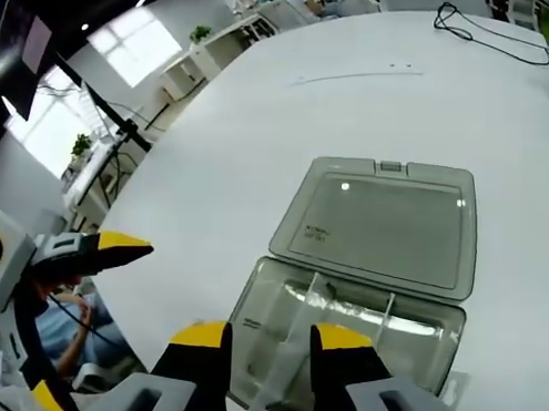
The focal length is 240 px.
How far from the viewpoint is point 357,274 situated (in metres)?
0.160

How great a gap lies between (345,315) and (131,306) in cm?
31.8

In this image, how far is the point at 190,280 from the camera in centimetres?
26.9

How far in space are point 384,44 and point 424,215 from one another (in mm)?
477

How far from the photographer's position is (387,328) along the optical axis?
0.479ft

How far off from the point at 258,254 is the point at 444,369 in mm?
203

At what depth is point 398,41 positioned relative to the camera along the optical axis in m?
0.396

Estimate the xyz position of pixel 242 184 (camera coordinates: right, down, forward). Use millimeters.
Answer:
(-45, -30, 327)

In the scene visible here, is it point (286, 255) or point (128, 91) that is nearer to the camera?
point (286, 255)

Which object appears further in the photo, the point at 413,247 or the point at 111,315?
the point at 111,315

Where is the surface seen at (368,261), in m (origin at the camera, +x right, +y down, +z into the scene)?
(0.070, 0.041, 0.161)

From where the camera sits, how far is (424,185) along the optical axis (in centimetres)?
17.6

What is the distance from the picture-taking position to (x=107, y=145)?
2.136 feet

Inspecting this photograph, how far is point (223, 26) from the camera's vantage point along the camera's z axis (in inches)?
181.02

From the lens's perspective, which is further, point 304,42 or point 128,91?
point 128,91

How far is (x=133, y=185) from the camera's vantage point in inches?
22.35

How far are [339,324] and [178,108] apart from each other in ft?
14.640

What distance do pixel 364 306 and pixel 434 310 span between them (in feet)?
0.192

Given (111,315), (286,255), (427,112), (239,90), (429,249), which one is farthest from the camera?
(239,90)

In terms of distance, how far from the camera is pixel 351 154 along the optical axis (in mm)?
265

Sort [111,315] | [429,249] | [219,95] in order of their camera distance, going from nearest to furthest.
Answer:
[429,249] → [111,315] → [219,95]

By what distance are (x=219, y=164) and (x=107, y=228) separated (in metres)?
0.398

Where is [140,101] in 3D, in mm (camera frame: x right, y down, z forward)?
(-2721, -2186, 3909)
